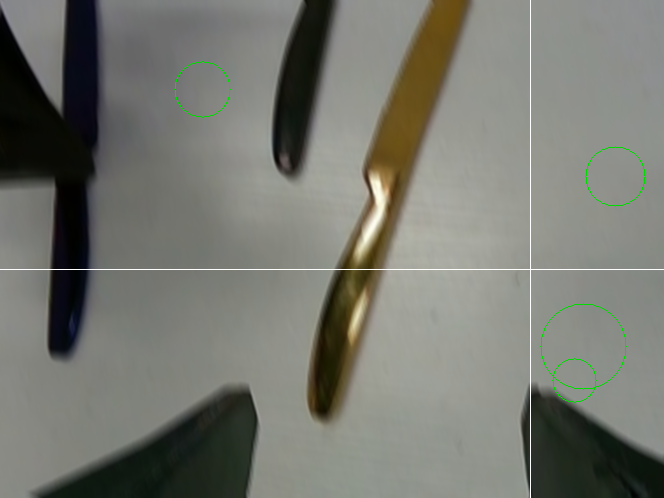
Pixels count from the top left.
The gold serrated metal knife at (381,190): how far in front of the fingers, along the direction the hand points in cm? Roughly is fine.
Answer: 14 cm
